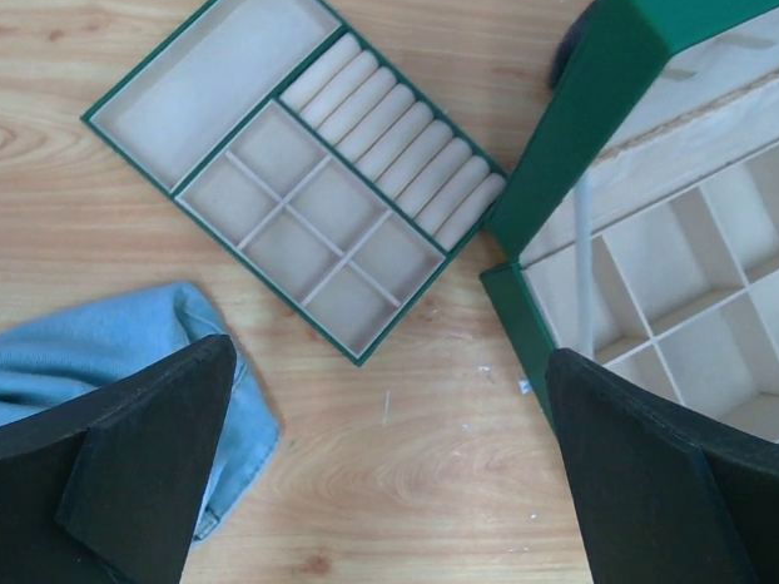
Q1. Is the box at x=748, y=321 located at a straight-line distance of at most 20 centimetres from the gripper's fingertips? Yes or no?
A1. No.

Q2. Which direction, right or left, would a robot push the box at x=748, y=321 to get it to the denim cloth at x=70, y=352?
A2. left

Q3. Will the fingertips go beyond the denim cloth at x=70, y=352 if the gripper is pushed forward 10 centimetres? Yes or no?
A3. Yes.

